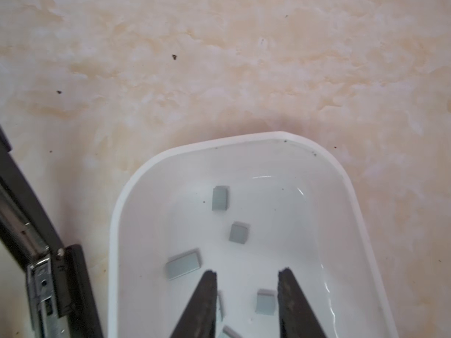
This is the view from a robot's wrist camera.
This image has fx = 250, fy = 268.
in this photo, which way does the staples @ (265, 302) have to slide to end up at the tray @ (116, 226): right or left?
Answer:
left
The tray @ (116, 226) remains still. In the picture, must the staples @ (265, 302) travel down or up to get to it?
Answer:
up
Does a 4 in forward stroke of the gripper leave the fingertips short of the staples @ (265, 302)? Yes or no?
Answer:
no
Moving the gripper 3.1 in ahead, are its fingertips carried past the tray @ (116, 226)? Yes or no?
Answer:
yes
